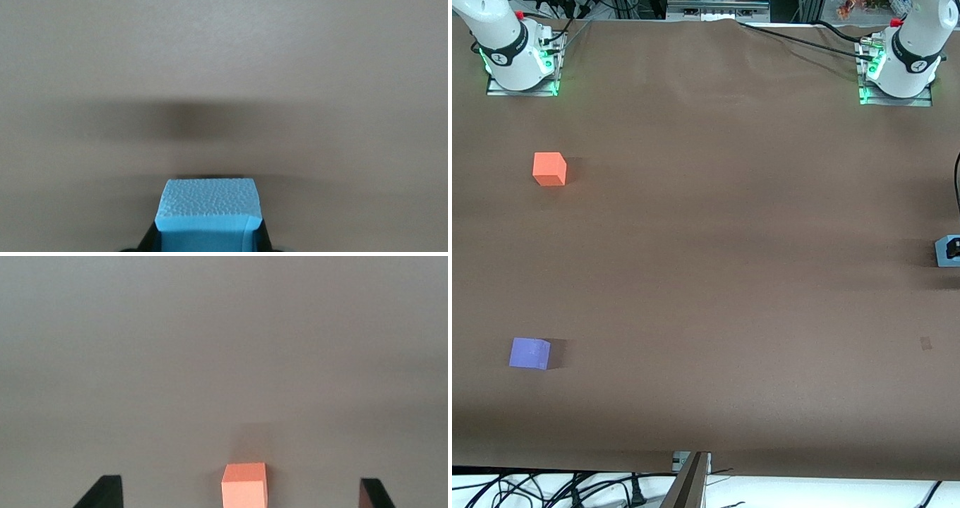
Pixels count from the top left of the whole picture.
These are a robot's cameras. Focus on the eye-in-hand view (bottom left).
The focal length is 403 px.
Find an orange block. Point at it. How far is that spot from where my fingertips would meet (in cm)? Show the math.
Where the fingertips would meet: at (244, 485), depth ≈ 16.4 cm
Orange block: at (245, 490), depth ≈ 57.9 cm
Ahead = object depth − fingertip depth = 57.9 − 16.4 = 41.5 cm
Right of the fingertips ≈ -2.7 cm
Down from the fingertips ≈ 15.9 cm
Distance = √(ahead² + right² + down²) = √(41.5² + (-2.7)² + 15.9²) = 44.5 cm
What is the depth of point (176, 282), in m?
0.580
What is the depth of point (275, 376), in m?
0.602
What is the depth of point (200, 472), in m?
0.632
